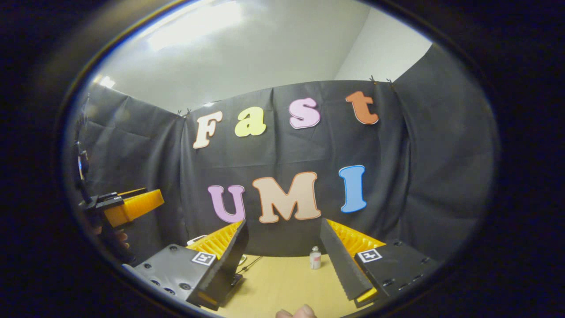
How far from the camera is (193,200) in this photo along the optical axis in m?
0.803

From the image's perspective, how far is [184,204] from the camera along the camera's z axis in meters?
0.793

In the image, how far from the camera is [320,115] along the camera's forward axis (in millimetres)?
843

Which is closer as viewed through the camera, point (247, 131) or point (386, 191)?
point (386, 191)

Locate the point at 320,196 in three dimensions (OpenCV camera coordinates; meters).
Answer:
(0.215, 0.222, 0.769)

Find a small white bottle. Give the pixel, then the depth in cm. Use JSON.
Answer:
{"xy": [314, 258], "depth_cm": 55.8}

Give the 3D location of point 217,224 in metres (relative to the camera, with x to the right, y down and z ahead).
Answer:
(-0.450, 0.482, 0.818)

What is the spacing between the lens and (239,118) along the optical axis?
0.915 m

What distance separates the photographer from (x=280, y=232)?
2.561 ft

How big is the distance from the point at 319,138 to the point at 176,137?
1.044m

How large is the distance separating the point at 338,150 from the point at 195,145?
985mm

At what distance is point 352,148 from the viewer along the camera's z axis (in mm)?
773

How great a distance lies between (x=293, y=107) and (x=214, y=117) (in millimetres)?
590

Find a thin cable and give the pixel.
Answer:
[246,267]

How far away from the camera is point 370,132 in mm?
763

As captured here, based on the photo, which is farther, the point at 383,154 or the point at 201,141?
the point at 201,141

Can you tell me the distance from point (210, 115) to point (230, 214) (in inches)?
32.72

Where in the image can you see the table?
(287,282)

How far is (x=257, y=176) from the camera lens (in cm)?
84.9
